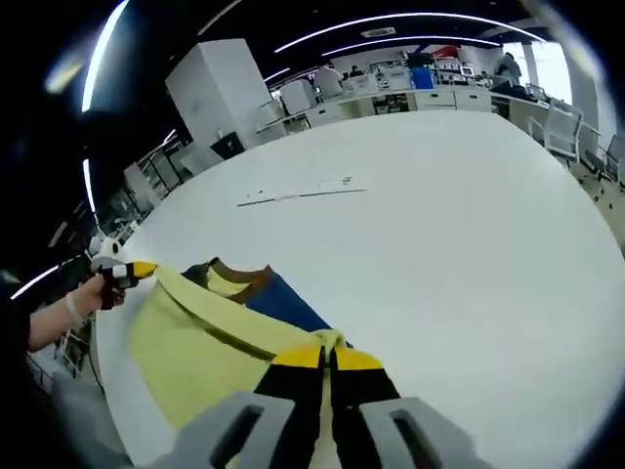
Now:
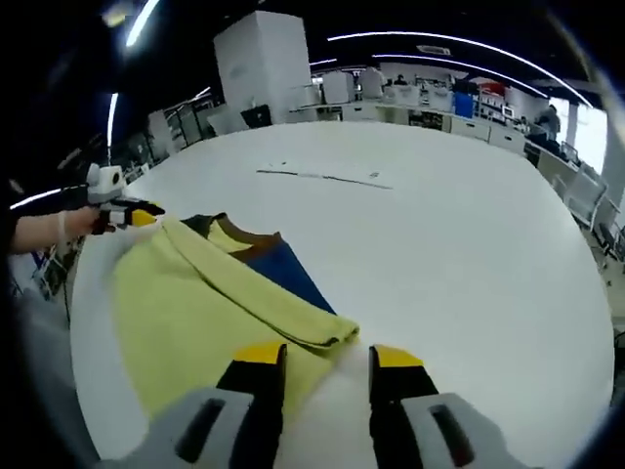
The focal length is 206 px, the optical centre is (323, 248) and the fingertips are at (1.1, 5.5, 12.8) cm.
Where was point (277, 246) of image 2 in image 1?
[271, 280]
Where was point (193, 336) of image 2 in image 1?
[218, 380]
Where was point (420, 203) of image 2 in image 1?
[401, 194]
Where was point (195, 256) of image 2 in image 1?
[198, 307]
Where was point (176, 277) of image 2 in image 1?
[185, 331]
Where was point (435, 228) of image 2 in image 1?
[420, 214]
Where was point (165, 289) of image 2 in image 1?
[180, 344]
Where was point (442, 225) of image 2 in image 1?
[427, 209]
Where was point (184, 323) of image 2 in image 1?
[205, 372]
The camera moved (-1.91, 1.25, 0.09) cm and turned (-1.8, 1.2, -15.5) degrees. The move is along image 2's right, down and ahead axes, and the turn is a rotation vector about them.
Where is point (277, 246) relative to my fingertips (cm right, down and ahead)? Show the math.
Same point in image 1: (271, 280)
Lens distortion: too large to triangulate
Depth by eye ≈ 20.9 cm
Right of the camera = (x − centre x) × depth ÷ focal length = (277 − 323) × 20.9 ÷ 206 = -4.7 cm
Down from the camera = (y − centre y) × depth ÷ focal length = (246 − 248) × 20.9 ÷ 206 = -0.2 cm
From the fingertips = (right, down, depth) − fingertips = (-4.7, -0.2, 20.9) − (1.1, 5.5, 12.8) = (-5.8, -5.7, 8.1) cm
Is that point where the fingertips would close? no
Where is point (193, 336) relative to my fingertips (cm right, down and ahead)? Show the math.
Same point in image 1: (218, 380)
Lens distortion: too large to triangulate
Depth by eye ≈ 14.0 cm
Right of the camera ≈ -11.2 cm
Down from the camera ≈ 7.6 cm
From the fingertips = (right, down, depth) − fingertips = (-11.2, 7.6, 14.0) − (1.1, 5.5, 12.8) = (-12.3, 2.1, 1.2) cm
Is that point where the fingertips would close? no
